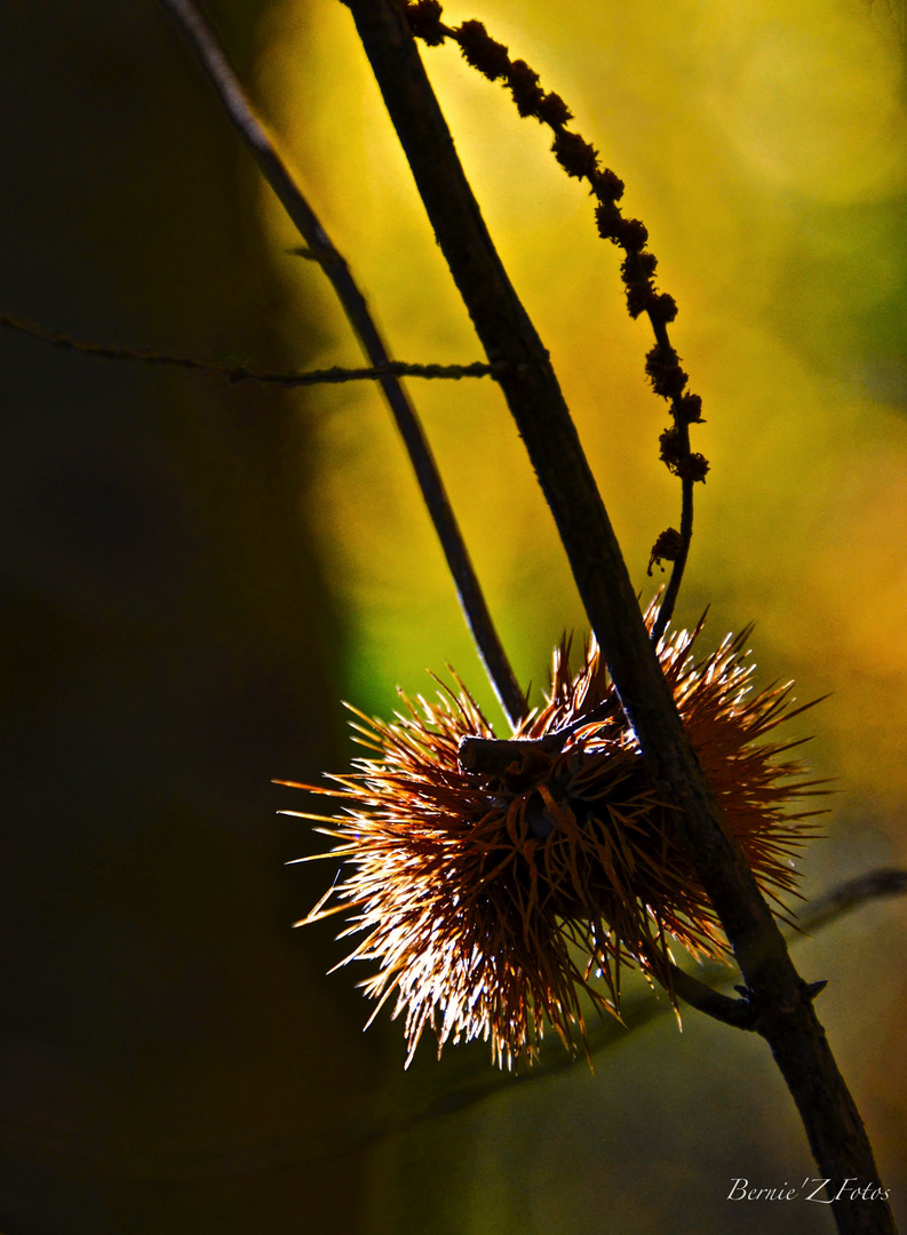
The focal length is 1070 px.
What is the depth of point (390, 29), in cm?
11.9
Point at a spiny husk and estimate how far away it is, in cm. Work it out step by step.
Pixel: (551, 849)
Edges: (348, 959), (793, 711)
Size in pixels = √((793 − 348)² + (959 − 711)²) = 509 px
Real size ≈ 6.9 cm
Depth = focal length × real size ÷ size in pixels = 1070 × 6.9 ÷ 509 = 14.5 cm
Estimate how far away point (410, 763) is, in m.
0.153
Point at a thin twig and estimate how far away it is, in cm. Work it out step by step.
Pixel: (623, 237)
Edges: (435, 0), (673, 613)
Size in pixels = √((673 − 435)² + (613 − 0)²) = 658 px
Real size ≈ 7.6 cm
Depth = focal length × real size ÷ size in pixels = 1070 × 7.6 ÷ 658 = 12.4 cm
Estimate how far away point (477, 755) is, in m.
0.134
